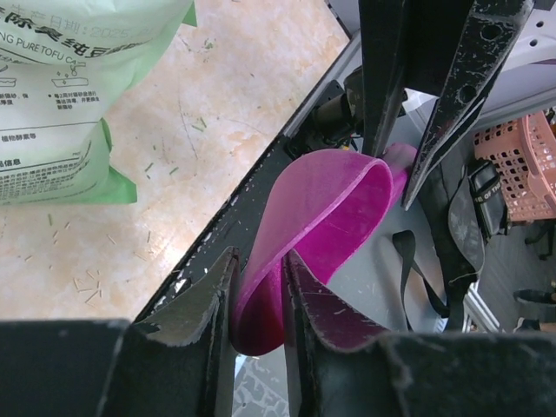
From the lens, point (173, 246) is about 412 millimeters away.
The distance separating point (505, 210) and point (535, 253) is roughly 3445 millimeters.
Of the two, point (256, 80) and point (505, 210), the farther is point (505, 210).
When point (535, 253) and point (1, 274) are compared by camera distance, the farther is point (535, 253).
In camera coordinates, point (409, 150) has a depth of 253 millimeters.
